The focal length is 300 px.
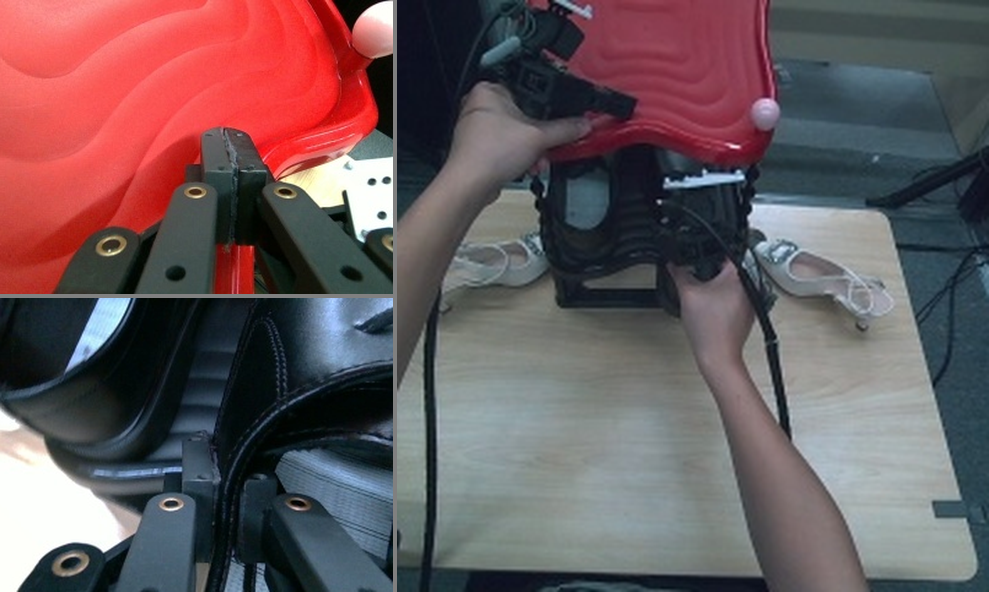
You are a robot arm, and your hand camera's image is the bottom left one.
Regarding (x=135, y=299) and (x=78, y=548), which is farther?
(x=135, y=299)

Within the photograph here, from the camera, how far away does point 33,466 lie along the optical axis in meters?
0.327

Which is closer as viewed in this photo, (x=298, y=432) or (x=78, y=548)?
(x=78, y=548)

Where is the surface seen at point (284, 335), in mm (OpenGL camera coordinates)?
(26, 33, -90)

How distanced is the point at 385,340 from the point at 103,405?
0.371 feet

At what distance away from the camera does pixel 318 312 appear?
0.284 feet

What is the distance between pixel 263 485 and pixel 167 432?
121 mm

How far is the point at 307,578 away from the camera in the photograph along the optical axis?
5.6cm

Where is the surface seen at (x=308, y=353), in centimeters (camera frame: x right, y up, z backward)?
(3.0, 2.5, -8.1)

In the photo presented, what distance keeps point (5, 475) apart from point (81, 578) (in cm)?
33.0

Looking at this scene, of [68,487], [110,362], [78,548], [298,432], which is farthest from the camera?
[68,487]

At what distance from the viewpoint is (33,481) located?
31.6 centimetres

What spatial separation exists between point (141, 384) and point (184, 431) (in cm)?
5.1

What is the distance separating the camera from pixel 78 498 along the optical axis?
30.1 cm

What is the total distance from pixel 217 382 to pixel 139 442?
0.210 feet

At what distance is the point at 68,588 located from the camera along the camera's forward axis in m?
0.051

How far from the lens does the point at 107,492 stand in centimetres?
19.7

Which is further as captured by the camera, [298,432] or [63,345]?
[63,345]

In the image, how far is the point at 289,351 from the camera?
86mm

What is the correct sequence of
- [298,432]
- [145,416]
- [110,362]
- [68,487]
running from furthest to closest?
1. [68,487]
2. [145,416]
3. [110,362]
4. [298,432]

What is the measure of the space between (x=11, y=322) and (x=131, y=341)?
7.0 cm

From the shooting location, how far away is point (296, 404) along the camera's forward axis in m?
0.077

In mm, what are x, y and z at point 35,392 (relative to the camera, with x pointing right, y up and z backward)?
(-62, 20, -115)
